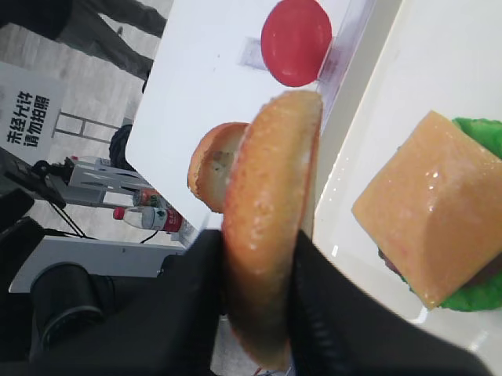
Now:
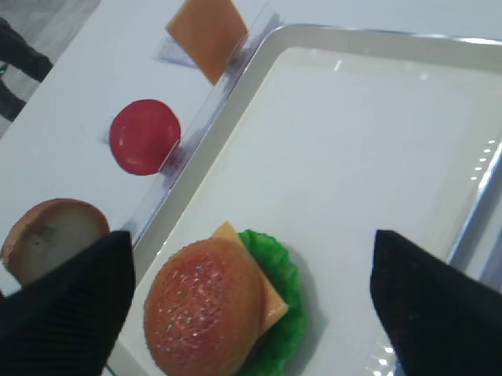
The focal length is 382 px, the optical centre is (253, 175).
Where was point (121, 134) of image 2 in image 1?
[273, 43]
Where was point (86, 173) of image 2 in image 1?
[234, 100]
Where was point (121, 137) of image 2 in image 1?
[273, 46]
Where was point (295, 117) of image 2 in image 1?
out of view
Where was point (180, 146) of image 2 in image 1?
[334, 46]
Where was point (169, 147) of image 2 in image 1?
[324, 50]
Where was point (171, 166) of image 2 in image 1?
[327, 71]
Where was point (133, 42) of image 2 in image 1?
out of view
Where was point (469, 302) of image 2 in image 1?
on the gripper
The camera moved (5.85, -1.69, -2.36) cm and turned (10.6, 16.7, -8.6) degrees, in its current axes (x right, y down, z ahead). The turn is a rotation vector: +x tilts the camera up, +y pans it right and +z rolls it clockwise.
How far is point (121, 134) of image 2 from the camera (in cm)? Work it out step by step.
In image 1: (273, 43)
Lens distortion: small
Without the rotation = (273, 43) rotated by (-10.6, -16.7, 8.6) degrees = (176, 112)
Shift in x = 176 - 121 = 55 px
Pixels from centre = 176 - 253 = -77 px
Depth = (focal length * move right - pixels from centre * move ahead) / shift = (382 * 5.85 - (-77) * (-2.36)) / 55 = (2234.7 - 181.72) / 55 = 2052.98 / 55 = 37.3 cm
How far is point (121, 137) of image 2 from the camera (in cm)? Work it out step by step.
In image 1: (273, 46)
Lens distortion: small
Without the rotation = (273, 46) rotated by (-10.6, -16.7, 8.6) degrees = (175, 115)
Shift in x = 175 - 121 = 54 px
Pixels from centre = 175 - 253 = -78 px
Depth = (focal length * move right - pixels from centre * move ahead) / shift = (382 * 5.85 - (-78) * (-2.36)) / 54 = (2234.7 - 184.08) / 54 = 2050.62 / 54 = 38.0 cm
